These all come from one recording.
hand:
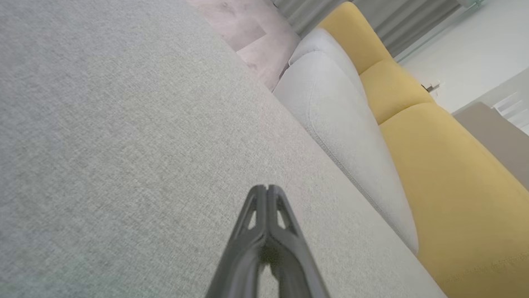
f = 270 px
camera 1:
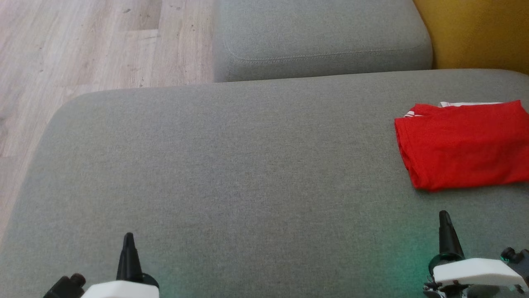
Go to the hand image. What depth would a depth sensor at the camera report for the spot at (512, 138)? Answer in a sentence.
It's about 127.8cm away.
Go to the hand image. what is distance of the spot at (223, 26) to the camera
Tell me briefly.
161.3cm, roughly.
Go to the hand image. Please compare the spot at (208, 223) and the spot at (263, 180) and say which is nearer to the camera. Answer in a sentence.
The closer one is the spot at (208, 223).
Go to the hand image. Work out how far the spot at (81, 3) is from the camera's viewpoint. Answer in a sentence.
The camera is 22.7cm from the spot at (81, 3).
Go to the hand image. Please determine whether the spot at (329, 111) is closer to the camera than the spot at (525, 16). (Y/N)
Y
